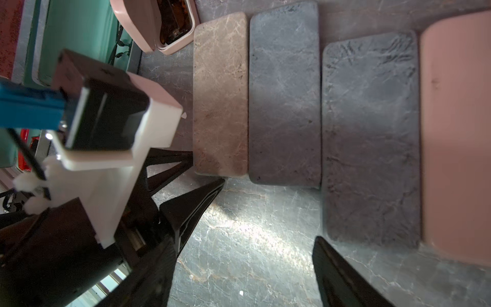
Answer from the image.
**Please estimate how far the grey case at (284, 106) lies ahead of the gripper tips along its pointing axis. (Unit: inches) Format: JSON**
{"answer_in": 3.8}

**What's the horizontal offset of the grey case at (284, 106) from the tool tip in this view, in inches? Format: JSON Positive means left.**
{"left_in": -1.5}

